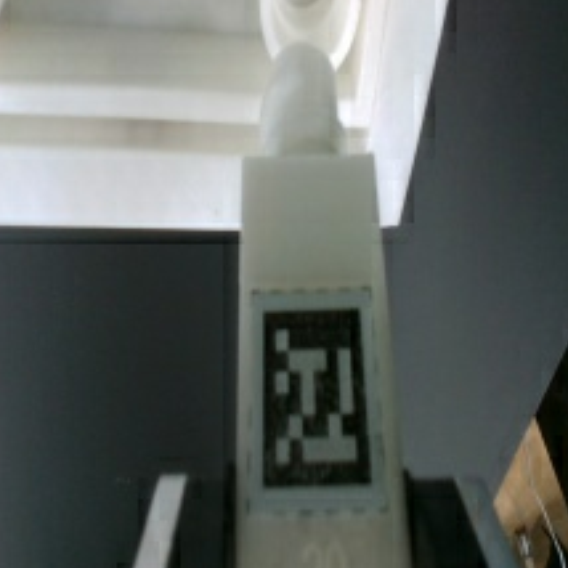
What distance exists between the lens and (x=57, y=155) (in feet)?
0.481

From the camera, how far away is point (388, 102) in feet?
0.488

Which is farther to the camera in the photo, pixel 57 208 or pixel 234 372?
pixel 234 372

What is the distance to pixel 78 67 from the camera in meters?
0.142

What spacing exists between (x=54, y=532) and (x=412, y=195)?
0.265m

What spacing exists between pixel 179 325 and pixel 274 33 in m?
0.118

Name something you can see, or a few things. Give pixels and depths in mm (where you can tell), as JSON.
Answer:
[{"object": "tray", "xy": [110, 136], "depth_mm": 147}, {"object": "round socket", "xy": [319, 11]}, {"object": "leg", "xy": [314, 309], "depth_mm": 80}]

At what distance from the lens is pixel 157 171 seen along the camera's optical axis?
15.2 centimetres

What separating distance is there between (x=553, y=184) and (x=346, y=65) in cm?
13.3

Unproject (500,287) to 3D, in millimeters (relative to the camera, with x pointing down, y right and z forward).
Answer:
(1, 123, 238)

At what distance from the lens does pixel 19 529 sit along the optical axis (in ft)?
0.936

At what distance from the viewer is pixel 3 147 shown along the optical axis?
14.5 cm

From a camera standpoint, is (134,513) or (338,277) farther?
(134,513)

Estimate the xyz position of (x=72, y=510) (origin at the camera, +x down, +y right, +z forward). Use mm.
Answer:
(85, -140, 282)

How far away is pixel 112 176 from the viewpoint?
0.152 metres

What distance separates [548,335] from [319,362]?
0.240 m

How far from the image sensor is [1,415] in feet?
0.785

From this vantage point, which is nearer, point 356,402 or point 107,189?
point 356,402
